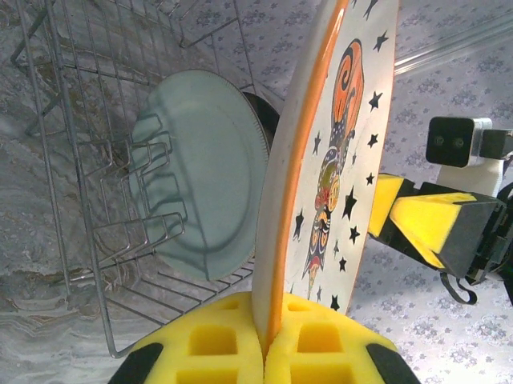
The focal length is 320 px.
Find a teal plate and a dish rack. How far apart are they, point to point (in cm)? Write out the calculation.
Teal plate: at (209, 178), depth ~ 34.3 cm
Dish rack: at (90, 78), depth ~ 39.0 cm
Gap across the image ~ 20.3 cm
Depth gap = 39.0 - 34.3 = 4.7 cm
Distance = sqrt(gap across the image**2 + depth gap**2) = sqrt(20.3**2 + 4.7**2) = 20.8 cm
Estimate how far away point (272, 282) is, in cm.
6.6
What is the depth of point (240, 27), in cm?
62.4
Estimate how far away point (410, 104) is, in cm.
80.2
